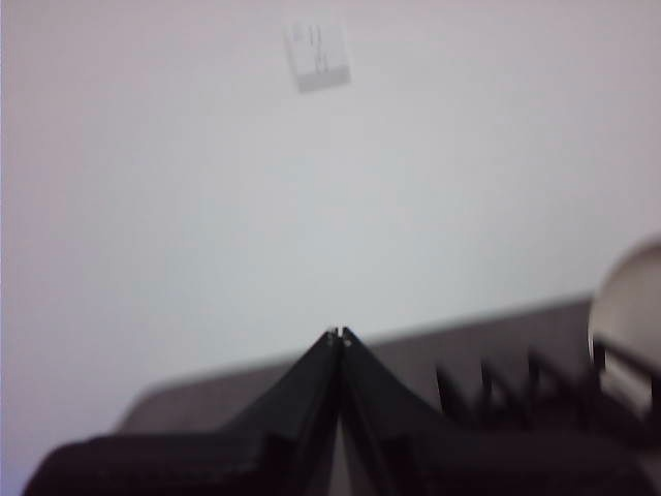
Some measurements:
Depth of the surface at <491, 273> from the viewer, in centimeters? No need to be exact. 84 cm
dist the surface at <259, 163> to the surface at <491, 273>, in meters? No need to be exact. 0.45 m
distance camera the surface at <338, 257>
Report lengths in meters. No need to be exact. 0.82 m
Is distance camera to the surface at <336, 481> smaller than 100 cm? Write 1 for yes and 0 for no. 1
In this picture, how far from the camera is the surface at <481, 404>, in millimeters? 546 mm
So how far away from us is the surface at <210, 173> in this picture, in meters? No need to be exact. 0.78 m
